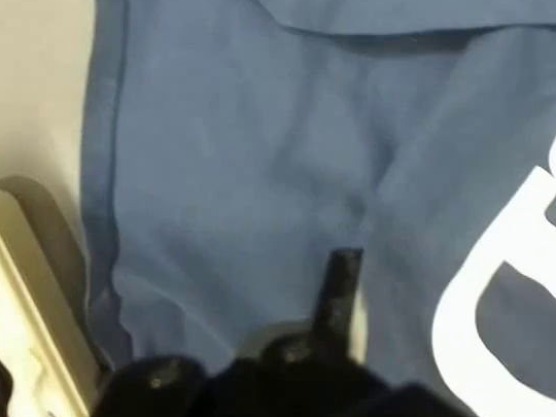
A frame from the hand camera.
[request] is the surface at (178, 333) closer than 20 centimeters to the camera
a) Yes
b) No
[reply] b)
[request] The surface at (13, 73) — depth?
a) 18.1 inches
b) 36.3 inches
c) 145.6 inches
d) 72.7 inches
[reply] a)
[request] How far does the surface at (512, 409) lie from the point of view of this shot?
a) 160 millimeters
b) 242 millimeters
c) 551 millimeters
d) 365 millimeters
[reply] d)
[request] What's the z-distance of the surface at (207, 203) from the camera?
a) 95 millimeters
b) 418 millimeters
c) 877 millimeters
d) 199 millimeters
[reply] b)
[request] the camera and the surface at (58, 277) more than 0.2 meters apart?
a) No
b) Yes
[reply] b)
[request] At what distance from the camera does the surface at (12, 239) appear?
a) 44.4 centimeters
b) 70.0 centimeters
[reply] a)
